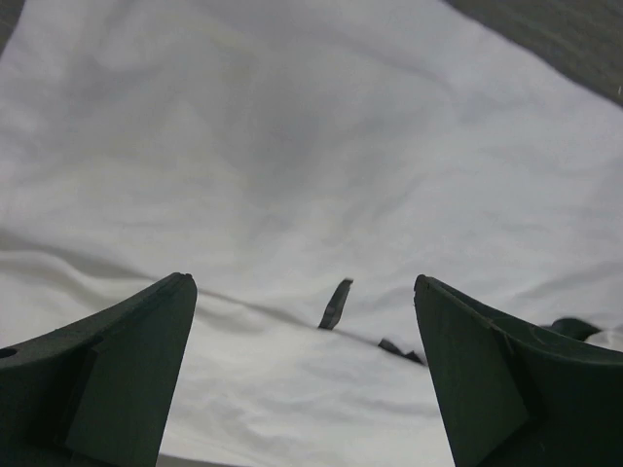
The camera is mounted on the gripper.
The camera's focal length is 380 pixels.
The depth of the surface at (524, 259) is 0.244 meters.
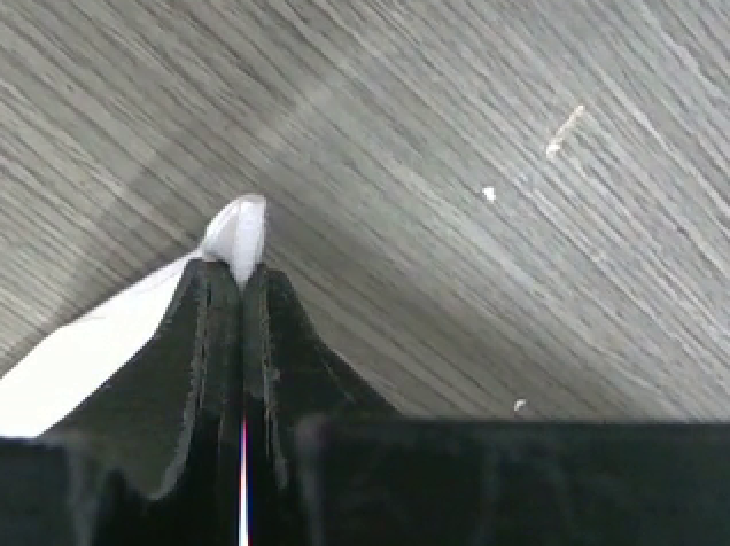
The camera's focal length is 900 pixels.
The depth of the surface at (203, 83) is 0.153 meters.
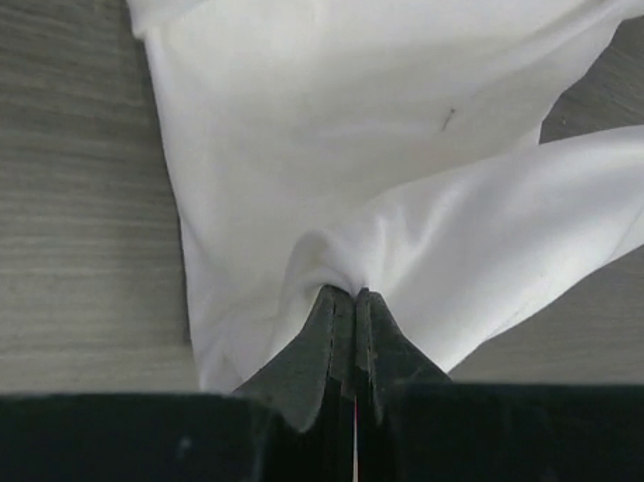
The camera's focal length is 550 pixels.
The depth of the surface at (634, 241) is 0.206 meters.
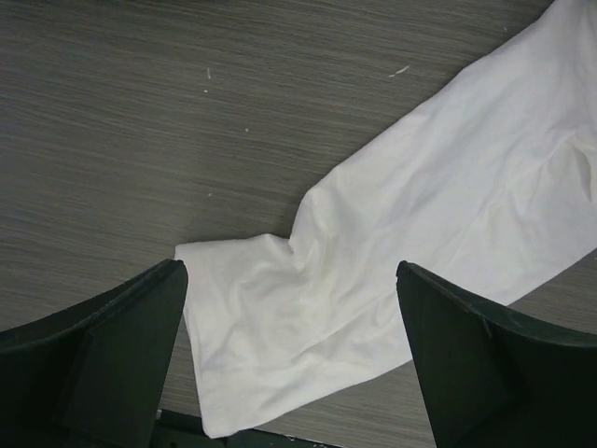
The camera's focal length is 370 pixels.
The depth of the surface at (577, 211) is 0.355 meters.
